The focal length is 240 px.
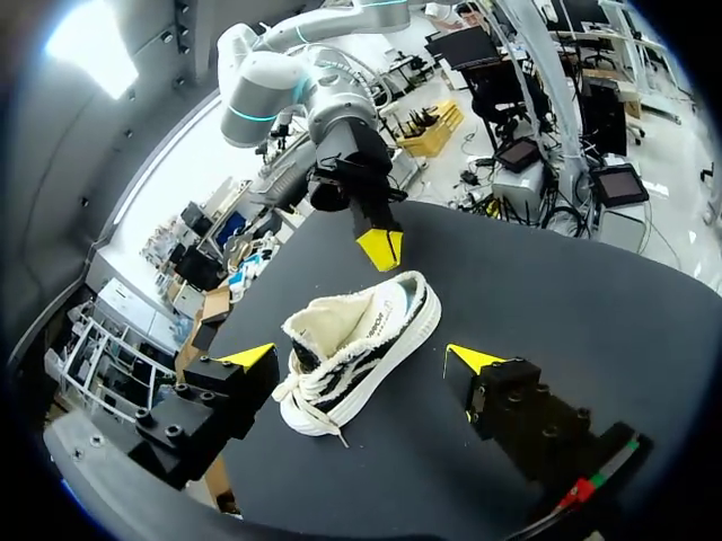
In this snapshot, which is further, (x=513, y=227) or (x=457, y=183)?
(x=457, y=183)

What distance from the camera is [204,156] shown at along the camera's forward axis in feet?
11.149

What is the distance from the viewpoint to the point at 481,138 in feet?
5.975

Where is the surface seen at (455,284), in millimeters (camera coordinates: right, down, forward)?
(118, 26, 289)

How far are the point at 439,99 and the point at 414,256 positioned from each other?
4.093 metres

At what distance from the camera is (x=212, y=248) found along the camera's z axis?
12.108 ft

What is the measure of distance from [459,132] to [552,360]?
258.4 centimetres

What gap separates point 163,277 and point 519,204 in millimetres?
5239

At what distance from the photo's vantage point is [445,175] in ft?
5.870

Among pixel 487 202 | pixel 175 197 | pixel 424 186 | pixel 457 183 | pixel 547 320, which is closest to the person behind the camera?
pixel 547 320

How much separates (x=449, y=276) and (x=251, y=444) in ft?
1.458

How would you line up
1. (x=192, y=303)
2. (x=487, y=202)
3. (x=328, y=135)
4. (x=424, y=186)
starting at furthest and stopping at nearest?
(x=192, y=303)
(x=424, y=186)
(x=487, y=202)
(x=328, y=135)

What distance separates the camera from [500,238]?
0.284 meters

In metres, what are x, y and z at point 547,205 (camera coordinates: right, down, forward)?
(0.891, -0.283, 0.872)

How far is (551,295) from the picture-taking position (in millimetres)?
199

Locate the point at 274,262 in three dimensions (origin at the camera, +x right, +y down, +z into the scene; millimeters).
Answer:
(-269, -7, 692)

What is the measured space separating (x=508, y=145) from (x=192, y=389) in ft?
4.590

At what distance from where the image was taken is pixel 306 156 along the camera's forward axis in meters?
1.515

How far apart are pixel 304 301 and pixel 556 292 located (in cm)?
42.9

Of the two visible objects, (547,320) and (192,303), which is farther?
(192,303)

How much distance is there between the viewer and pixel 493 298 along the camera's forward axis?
0.806 feet

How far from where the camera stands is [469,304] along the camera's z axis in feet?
0.853

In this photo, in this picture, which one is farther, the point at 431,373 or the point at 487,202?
the point at 487,202
